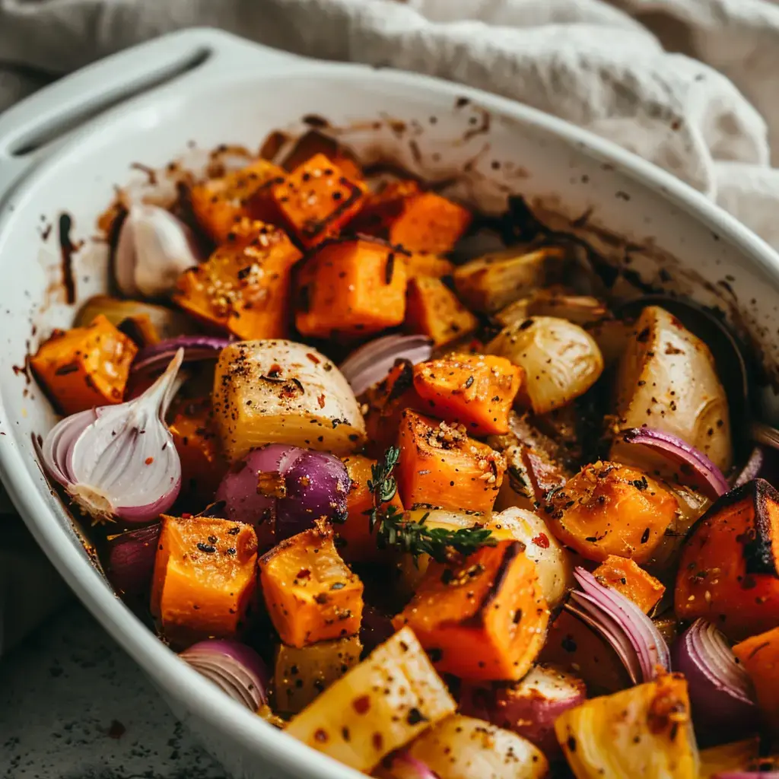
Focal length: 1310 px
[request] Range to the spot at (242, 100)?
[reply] The depth is 19.1 in.
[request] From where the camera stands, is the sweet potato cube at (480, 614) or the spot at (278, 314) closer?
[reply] The nearer one is the sweet potato cube at (480, 614).
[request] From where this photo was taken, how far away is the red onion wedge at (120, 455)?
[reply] Approximately 15.4 in.
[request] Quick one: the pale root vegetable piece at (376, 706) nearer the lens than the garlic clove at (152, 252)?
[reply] Yes
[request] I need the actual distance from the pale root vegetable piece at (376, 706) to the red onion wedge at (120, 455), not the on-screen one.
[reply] About 4.7 in, straight-line.
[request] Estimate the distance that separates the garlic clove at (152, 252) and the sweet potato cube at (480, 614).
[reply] About 7.8 in, straight-line.
